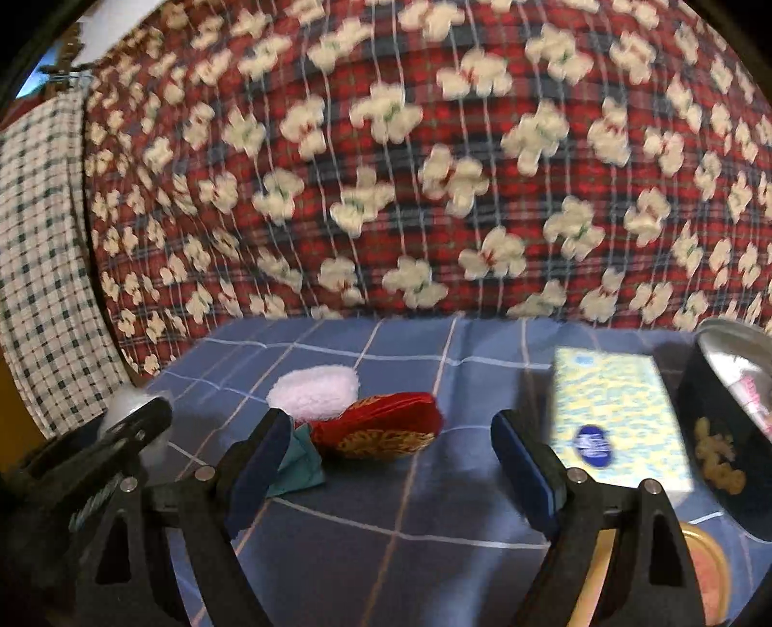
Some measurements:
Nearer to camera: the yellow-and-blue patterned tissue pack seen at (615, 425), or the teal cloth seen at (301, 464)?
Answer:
the yellow-and-blue patterned tissue pack
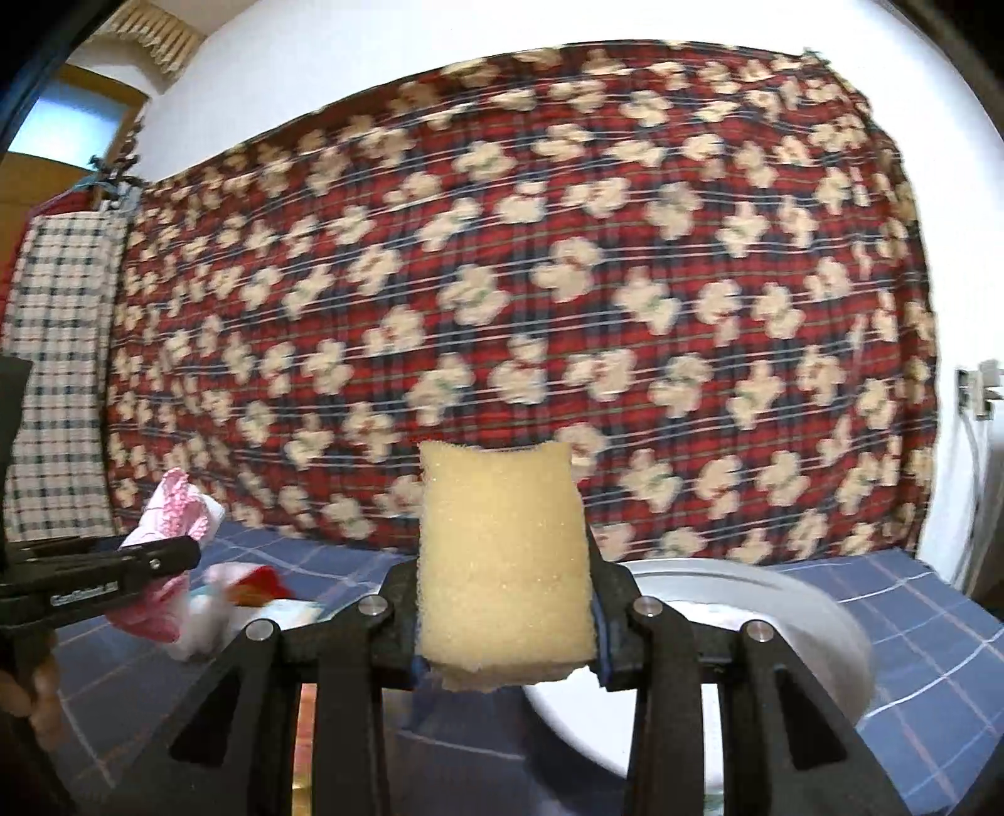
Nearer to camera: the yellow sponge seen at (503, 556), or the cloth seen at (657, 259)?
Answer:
the yellow sponge
